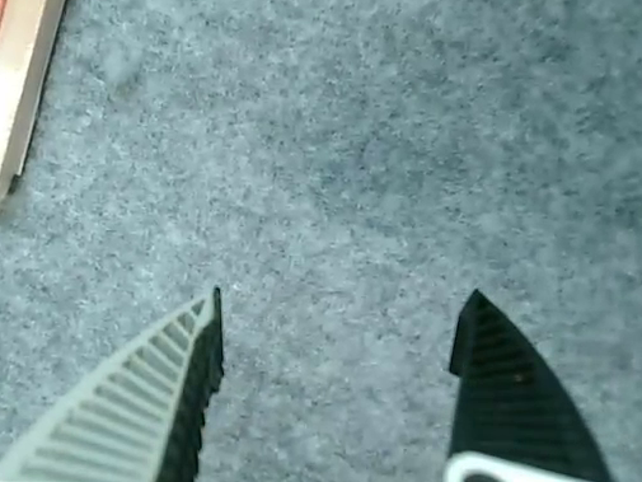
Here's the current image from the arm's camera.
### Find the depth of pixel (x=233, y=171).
Pixel (x=233, y=171) sits about 15.6 centimeters away.

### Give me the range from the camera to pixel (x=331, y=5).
Close to 14.0 centimeters.

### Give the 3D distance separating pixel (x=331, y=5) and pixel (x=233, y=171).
approx 4.9 centimeters

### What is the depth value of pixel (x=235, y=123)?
15.1 centimeters.

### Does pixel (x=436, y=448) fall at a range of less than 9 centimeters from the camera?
no

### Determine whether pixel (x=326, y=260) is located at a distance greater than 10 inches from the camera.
no

